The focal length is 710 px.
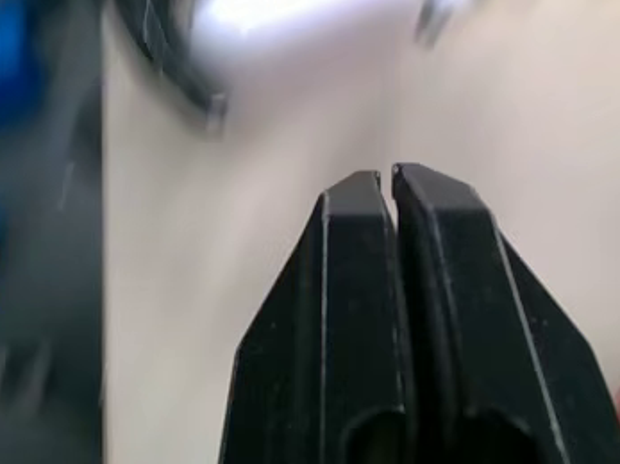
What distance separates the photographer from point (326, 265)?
0.233ft

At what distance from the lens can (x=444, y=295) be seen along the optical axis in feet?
0.216

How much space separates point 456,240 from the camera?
7.1 centimetres

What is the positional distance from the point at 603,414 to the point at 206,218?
0.238 meters

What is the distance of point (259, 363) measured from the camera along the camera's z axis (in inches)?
2.57

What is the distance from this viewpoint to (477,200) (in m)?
0.078

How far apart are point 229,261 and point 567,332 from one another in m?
0.211

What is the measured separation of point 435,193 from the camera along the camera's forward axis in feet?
0.260

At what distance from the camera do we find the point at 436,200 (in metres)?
0.076

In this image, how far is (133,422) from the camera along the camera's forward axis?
23.2 cm

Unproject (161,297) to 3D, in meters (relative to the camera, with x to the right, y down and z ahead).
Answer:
(-0.055, 0.024, 0.265)

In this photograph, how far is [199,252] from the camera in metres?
0.277

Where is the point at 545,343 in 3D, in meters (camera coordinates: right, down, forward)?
(0.021, 0.010, 0.064)

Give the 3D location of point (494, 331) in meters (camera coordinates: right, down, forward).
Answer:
(0.016, 0.009, 0.063)

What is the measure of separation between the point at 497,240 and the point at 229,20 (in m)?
0.080
